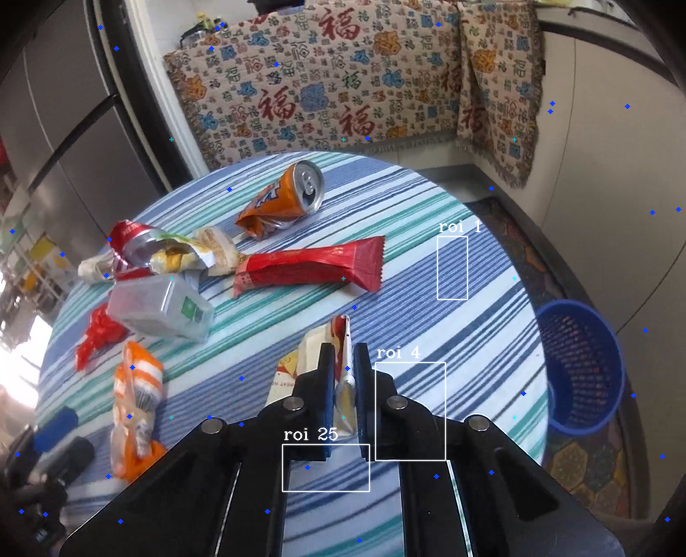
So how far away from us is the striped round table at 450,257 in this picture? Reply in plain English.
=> Around 19.8 cm.
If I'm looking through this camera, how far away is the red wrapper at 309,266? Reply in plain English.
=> The camera is 18.3 cm from the red wrapper at 309,266.
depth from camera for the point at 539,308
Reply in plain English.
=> The point at 539,308 sits about 35.6 cm away.
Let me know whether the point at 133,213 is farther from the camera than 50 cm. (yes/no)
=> Yes.
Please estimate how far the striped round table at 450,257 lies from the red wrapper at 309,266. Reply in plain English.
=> ~11.2 cm
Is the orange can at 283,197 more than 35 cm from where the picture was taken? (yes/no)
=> No.
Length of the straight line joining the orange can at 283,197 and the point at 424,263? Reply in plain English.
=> Around 13.0 cm, point to point.
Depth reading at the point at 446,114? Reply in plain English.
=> It's roughly 74.6 cm from the lens.
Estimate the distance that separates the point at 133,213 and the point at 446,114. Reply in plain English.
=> Close to 126.0 cm.
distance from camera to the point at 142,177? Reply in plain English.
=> It's roughly 70.5 cm from the lens.
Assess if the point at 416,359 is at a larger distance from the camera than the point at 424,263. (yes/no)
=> No.
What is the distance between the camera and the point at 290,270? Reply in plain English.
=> Somewhere near 18.8 cm.
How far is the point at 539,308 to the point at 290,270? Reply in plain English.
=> ~41.7 cm
